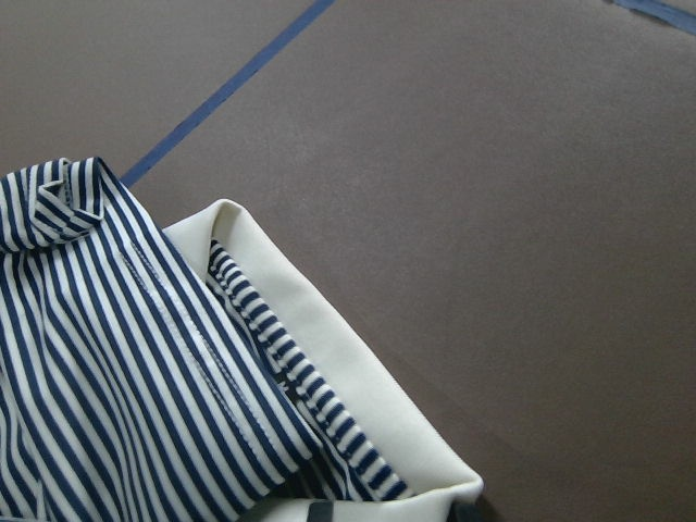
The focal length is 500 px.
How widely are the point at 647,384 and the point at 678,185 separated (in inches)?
3.20

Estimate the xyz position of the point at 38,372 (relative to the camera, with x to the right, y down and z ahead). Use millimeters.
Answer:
(-123, 45, 199)

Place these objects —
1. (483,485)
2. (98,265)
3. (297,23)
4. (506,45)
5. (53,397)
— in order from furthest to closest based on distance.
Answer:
(297,23) > (506,45) > (98,265) > (53,397) > (483,485)

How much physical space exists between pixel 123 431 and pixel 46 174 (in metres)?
0.131

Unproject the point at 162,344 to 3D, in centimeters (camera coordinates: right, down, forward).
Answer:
(-7.2, 3.3, 19.3)

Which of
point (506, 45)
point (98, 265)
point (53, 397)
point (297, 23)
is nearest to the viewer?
point (53, 397)

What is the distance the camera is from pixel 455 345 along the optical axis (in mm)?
193

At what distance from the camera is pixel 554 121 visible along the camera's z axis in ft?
0.731

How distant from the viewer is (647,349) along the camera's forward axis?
0.176m

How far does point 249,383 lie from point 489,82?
175mm

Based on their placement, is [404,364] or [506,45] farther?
[506,45]

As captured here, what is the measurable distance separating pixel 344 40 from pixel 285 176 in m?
0.089

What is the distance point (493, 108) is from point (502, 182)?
0.040 metres

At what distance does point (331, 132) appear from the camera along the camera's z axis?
25.1 centimetres

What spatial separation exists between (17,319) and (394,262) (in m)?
0.163

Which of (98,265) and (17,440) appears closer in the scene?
(17,440)

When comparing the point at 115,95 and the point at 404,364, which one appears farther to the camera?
the point at 115,95

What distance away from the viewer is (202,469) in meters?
0.171

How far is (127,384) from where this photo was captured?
7.44 inches

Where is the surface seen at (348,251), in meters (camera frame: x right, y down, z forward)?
(0.000, -0.003, 0.221)

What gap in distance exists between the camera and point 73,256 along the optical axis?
0.231 m

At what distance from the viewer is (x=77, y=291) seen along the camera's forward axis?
0.212m

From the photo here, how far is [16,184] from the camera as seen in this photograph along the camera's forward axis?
0.772ft
